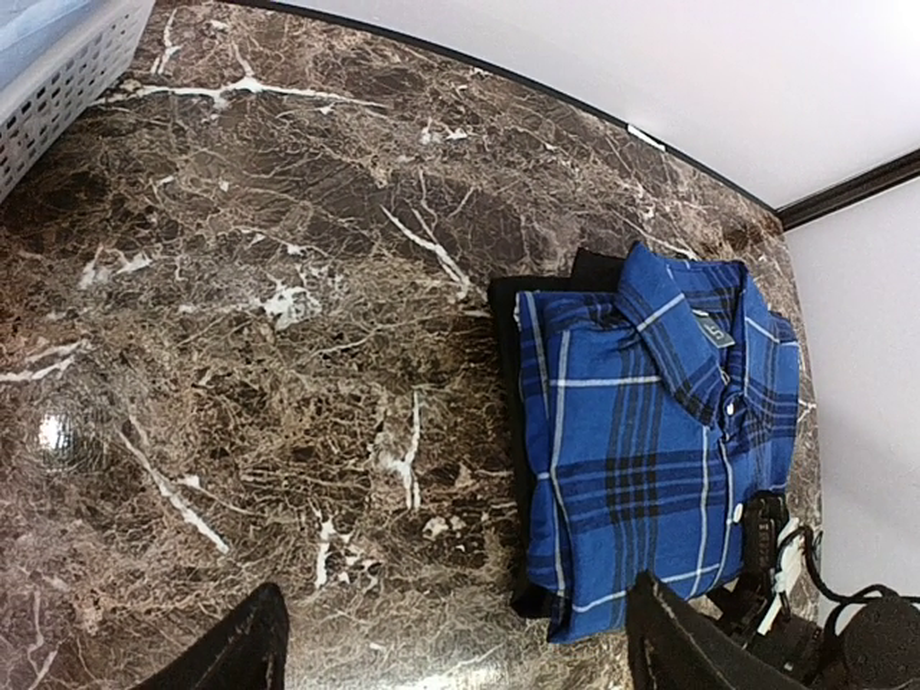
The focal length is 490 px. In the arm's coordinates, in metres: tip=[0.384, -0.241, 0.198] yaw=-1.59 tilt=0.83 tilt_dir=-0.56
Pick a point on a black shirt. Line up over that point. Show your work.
Black shirt: at (502, 345)
Going straight down, the gripper lands at: (295, 526)
Error right in the image: about 0.134 m
Error up in the image: about 0.116 m
Image right, in the arm's axes = (cos(yaw), sin(yaw)) = (cos(-1.59), sin(-1.59)) = (-0.019, -1.000)
Image up, in the arm's axes = (-sin(yaw), cos(yaw)) = (1.000, -0.019)
Move = error right * image right + error up * image up = 0.134 * (-0.019, -1.000) + 0.116 * (1.000, -0.019) = (0.113, -0.136) m
Goal = tip + move = (0.384, -0.241) + (0.113, -0.136) = (0.497, -0.377) m
Distance to move = sqrt(0.113^2 + (-0.136)^2) = 0.177 m
Lined up before moving (within 0.02 m)? 0.177 >= 0.02, so no
